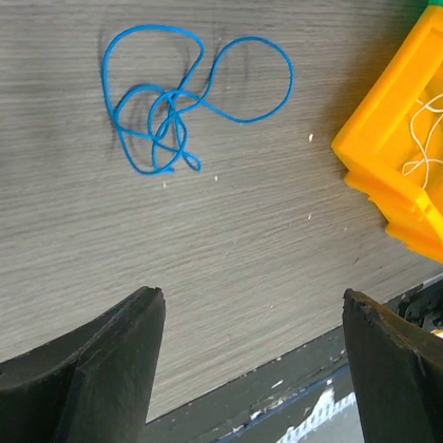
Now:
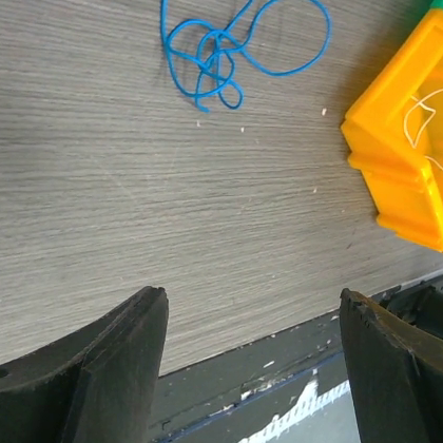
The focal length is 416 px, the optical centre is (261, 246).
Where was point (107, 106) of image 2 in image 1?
[60, 192]
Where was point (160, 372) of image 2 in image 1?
[162, 412]
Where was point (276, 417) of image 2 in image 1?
[291, 428]
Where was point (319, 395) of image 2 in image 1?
[336, 400]
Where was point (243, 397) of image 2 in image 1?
[252, 417]
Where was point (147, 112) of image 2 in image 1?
[105, 187]
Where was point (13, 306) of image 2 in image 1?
hidden
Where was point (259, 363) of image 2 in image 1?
[267, 385]
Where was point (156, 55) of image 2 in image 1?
[106, 130]
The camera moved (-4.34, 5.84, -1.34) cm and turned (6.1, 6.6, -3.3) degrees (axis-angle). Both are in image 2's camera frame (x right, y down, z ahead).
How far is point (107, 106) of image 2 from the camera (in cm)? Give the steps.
Same point in image 1: (60, 192)
Lens distortion: small
Corrected for the turn = (60, 192) rotated by (-6.1, -6.6, 3.3) degrees = (2, 221)
Disparity in y = 221 − 106 = 115 px
Pixels from centre = 221 − 246 = -25 px
Depth = (focal length × move down − pixels from centre × move ahead) ÷ disparity = (416 × 5.84 − (-25) × (-1.34)) ÷ 115 = (2429.44 − 33.5) ÷ 115 = 2395.94 ÷ 115 = 20.8 cm
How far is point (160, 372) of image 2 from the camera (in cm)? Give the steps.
Same point in image 1: (162, 412)
Lens distortion: small
Corrected for the turn = (162, 412) rotated by (-6.1, -6.6, 3.3) degrees = (91, 465)
Disparity in y = 465 − 372 = 93 px
Pixels from centre = 465 − 246 = 219 px
Depth = (focal length × move down − pixels from centre × move ahead) ÷ disparity = (416 × 5.84 − 219 × (-1.34)) ÷ 93 = (2429.44 − (-293.46)) ÷ 93 = 2722.9 ÷ 93 = 29.3 cm
